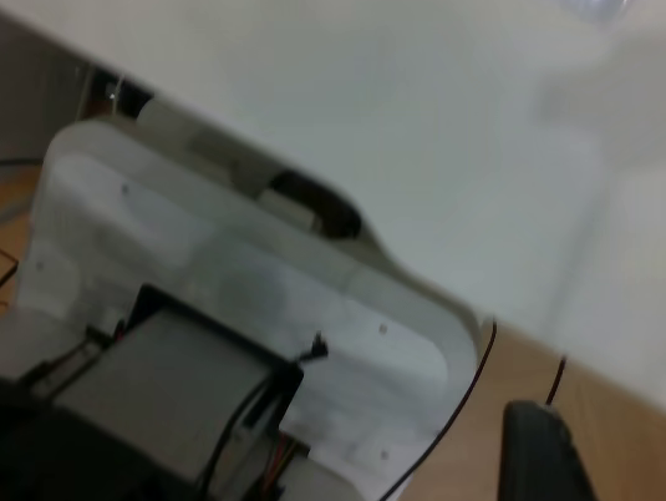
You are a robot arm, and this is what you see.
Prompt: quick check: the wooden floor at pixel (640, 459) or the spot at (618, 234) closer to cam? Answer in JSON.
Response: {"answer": "spot at (618, 234)"}

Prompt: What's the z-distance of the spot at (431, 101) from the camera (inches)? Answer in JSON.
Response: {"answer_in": 14.9}

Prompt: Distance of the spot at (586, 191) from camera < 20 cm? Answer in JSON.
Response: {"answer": false}

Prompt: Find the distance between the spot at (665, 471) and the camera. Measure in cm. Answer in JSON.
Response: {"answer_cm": 130.5}

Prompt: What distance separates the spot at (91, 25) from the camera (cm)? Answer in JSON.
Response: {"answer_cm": 41.9}

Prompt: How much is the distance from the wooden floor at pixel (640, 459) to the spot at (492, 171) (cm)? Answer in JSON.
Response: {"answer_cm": 110.5}

